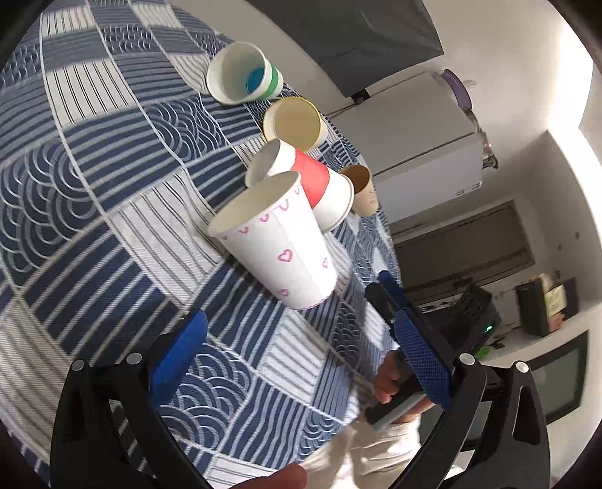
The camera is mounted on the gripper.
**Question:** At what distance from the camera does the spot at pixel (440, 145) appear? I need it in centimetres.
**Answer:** The spot at pixel (440, 145) sits about 74.2 cm away.

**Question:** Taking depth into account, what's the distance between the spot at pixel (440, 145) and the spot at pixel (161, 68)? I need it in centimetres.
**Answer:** Best guess: 94.2 cm.

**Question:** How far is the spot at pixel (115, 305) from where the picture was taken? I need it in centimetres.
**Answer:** Approximately 9.2 cm.

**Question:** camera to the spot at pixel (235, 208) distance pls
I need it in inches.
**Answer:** The depth is 6.2 in.

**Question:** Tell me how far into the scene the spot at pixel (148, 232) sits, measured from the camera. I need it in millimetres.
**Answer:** 122 mm from the camera.

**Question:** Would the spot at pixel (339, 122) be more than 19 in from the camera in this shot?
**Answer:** Yep

